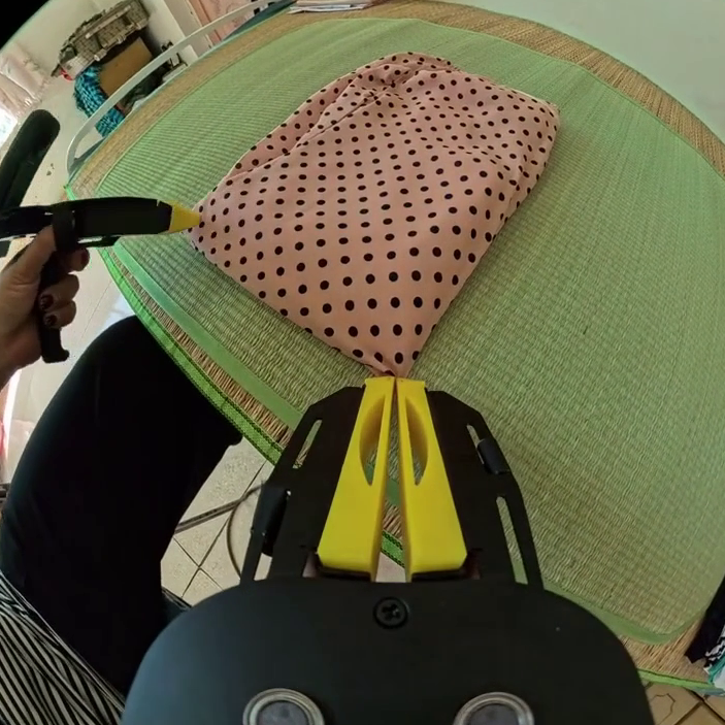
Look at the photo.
Tell which is farther away: point [151, 264] or point [443, 618].
=> Of the pair point [151, 264] and point [443, 618], the one farther out is point [151, 264].
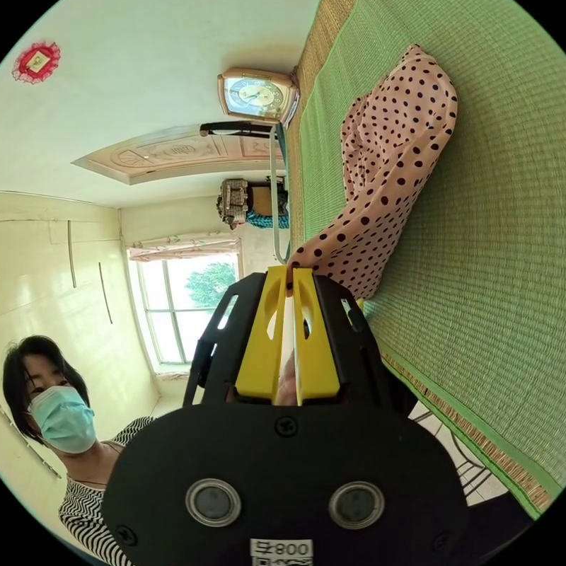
Tell which is farther away: point [181, 314] or point [122, 262].
=> Of the pair point [181, 314] and point [122, 262], the one farther out is point [181, 314].
